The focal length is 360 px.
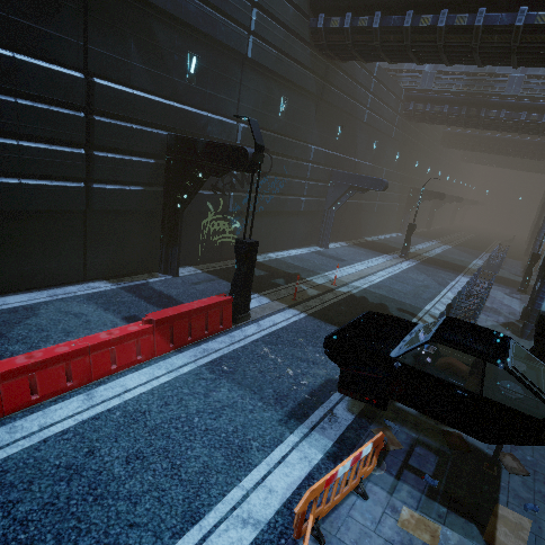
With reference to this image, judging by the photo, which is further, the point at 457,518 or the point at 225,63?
the point at 225,63

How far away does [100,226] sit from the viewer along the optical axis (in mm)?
12013

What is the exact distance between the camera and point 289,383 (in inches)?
322

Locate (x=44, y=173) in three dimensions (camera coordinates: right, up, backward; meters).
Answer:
(-5.90, 2.56, -10.17)

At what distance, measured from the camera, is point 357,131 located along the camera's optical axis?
78.5ft

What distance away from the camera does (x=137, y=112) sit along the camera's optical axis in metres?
11.6

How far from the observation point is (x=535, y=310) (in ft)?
41.6

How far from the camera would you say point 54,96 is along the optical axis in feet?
32.3

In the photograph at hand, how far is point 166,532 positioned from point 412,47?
17.7m

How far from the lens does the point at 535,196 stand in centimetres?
7003

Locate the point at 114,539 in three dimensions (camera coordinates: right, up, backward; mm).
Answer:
(-1906, -3272, -4520)

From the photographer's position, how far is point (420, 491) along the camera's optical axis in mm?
5664

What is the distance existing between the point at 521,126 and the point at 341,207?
46.0 ft

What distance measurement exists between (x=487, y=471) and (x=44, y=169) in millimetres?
12400

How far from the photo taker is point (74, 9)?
32.2ft

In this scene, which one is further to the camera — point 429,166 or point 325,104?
point 429,166

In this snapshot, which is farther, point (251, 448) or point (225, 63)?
point (225, 63)

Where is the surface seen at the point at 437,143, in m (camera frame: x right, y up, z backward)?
(19.10, 14.81, -40.20)

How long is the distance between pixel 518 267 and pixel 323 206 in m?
19.8

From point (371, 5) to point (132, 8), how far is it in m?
9.51

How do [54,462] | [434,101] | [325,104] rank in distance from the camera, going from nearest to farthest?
[54,462] < [325,104] < [434,101]

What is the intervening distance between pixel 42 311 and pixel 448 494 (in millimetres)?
10121

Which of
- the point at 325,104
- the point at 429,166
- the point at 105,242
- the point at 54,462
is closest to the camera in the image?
the point at 54,462
